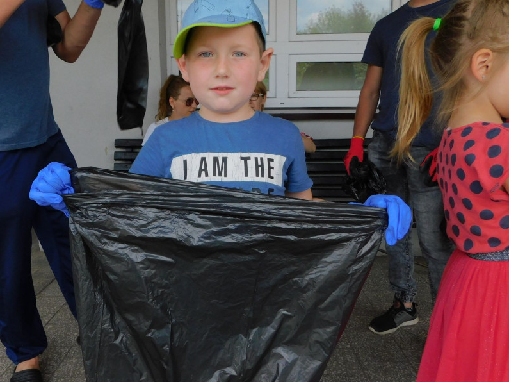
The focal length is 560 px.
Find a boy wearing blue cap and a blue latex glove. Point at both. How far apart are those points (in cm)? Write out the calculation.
Boy wearing blue cap: at (226, 106), depth ~ 134.2 cm
Blue latex glove: at (393, 216), depth ~ 112.6 cm
Gap across the image ~ 42.0 cm
Depth gap = 134.2 - 112.6 = 21.6 cm
Straight-line distance = sqrt(gap across the image**2 + depth gap**2) = sqrt(42.0**2 + 21.6**2) = 47.2 cm
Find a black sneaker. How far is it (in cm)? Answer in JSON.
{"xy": [394, 319], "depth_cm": 229.6}
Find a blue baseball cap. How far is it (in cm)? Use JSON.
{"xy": [218, 13], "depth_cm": 126.9}
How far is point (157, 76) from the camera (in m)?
3.376
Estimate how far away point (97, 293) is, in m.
1.179
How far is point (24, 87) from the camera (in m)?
1.656
